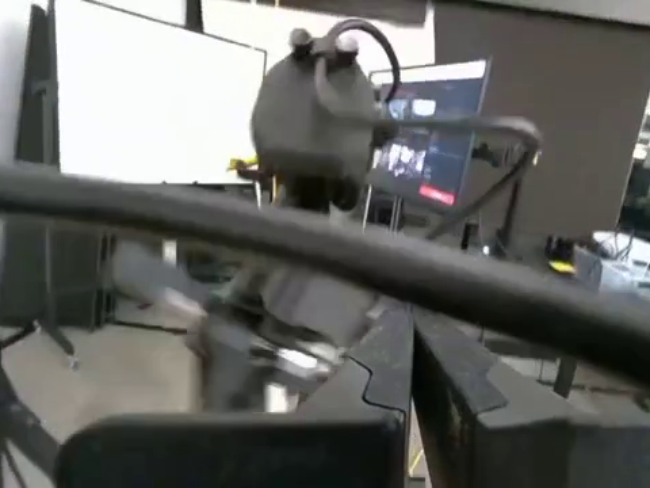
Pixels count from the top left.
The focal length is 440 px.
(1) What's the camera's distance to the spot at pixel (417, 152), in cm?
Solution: About 100.5 centimeters
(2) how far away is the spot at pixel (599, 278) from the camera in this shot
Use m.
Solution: About 1.938 meters
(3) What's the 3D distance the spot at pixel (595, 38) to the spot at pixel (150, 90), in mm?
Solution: About 2750 millimeters
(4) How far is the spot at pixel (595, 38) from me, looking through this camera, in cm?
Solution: About 266.9 centimeters
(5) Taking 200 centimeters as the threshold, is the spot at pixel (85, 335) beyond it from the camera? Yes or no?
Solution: Yes
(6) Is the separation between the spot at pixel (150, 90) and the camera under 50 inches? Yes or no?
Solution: No
